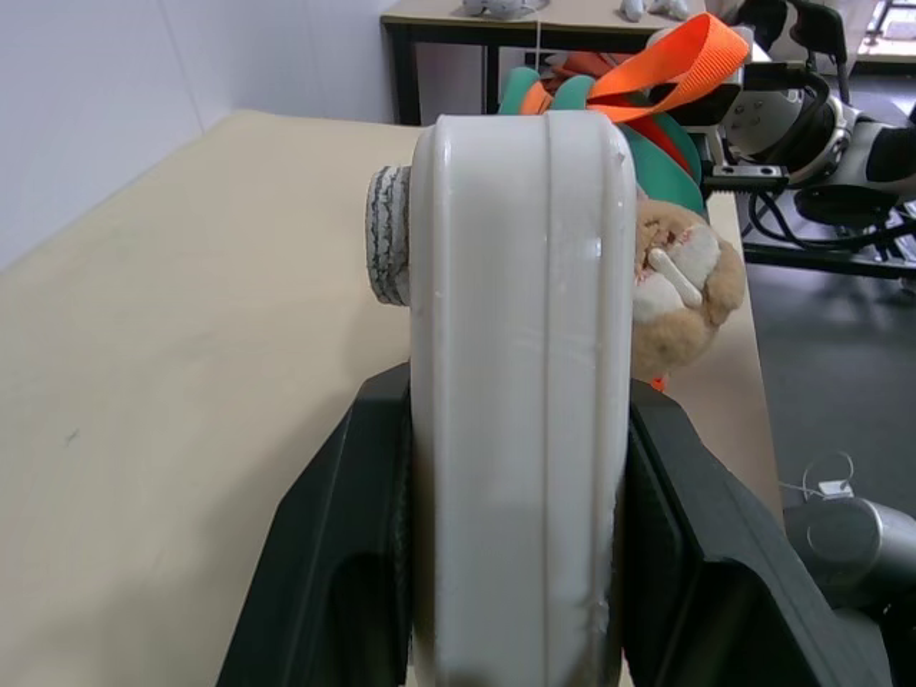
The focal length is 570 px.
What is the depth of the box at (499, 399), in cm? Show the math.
Physical span ≈ 2.6 cm
Edge pixels: (411, 399), (629, 399)
Span in pixels = 629 − 411 = 218 px
Depth = focal length × physical span ÷ span in pixels = 570 × 2.6 ÷ 218 = 6.8 cm
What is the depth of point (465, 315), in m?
0.067
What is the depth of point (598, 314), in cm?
6.6
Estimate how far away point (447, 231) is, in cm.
6.7
